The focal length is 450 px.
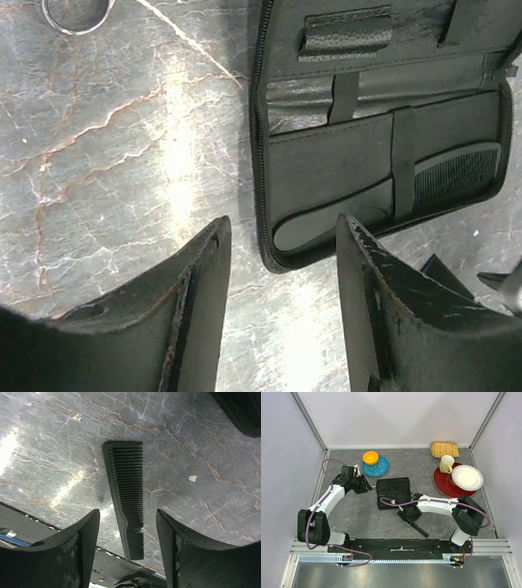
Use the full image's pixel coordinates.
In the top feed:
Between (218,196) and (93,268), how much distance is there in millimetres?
74

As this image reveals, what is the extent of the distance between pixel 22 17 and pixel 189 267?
142 millimetres

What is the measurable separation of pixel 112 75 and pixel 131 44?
1.7 cm

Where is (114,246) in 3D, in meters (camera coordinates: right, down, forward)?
(-0.075, 0.026, 0.236)

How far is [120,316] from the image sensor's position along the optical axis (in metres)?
0.074

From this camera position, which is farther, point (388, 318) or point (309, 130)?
point (309, 130)

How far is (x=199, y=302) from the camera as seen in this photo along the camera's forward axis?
0.098 metres

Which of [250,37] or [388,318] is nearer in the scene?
[388,318]

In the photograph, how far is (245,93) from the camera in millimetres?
237

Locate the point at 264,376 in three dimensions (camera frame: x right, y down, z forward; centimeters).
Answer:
(0.2, 12.9, 32.9)

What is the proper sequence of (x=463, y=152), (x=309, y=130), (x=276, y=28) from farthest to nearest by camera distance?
(x=463, y=152) → (x=309, y=130) → (x=276, y=28)

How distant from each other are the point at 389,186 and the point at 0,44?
23.4 centimetres

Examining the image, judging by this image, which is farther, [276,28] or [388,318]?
[276,28]

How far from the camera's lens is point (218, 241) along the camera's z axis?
0.397ft

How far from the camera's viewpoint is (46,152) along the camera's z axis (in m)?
0.203

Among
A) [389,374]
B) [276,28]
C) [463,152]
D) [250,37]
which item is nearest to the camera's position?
[389,374]

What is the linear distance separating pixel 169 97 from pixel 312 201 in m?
0.109

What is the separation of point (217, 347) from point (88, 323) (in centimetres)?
6.0

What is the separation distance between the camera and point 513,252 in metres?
0.441

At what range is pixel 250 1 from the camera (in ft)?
0.719

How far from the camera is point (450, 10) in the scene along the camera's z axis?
0.251 meters

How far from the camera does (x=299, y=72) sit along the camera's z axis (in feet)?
0.760

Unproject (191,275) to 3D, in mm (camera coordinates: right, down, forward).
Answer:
(-14, 16, 96)
